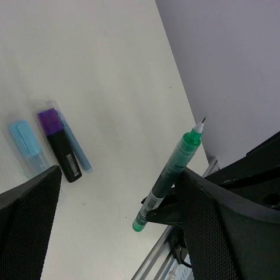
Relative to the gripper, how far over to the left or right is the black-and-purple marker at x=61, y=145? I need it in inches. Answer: The arm's lateral step to align the jaws with the black-and-purple marker at x=61, y=145 is 3.0in left.
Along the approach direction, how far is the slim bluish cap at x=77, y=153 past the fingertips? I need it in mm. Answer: The forward distance from the fingertips along the gripper's axis to the slim bluish cap at x=77, y=153 is 122mm.
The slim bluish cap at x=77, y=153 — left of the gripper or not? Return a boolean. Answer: True
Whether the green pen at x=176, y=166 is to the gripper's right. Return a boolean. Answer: True
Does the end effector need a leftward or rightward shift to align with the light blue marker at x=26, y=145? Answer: To grasp the light blue marker at x=26, y=145, the jaws have to slide left.
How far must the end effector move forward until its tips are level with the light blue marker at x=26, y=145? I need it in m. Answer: Along the tool axis, the light blue marker at x=26, y=145 sits beyond the tool tip by 0.090m.
